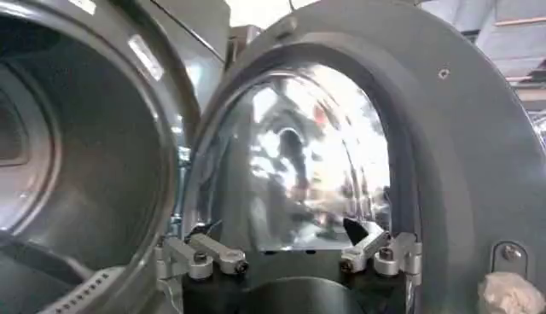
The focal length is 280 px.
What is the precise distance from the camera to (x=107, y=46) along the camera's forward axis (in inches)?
16.37

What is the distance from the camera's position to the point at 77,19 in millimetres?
371

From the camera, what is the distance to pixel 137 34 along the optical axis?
447mm

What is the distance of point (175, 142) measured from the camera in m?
0.538

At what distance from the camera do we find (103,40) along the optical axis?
409 millimetres

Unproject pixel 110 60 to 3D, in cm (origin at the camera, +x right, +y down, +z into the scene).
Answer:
(-24.6, -14.9, 42.8)

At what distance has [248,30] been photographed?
2.478 feet

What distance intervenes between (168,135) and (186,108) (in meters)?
0.063

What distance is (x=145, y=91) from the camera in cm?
48.4

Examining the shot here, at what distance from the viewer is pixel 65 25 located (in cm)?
36.1

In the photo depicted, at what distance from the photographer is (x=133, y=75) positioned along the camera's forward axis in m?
0.462

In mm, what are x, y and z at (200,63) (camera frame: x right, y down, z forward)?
(-145, -192, 575)

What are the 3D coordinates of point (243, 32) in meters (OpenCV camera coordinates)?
(-0.074, -0.333, 0.751)
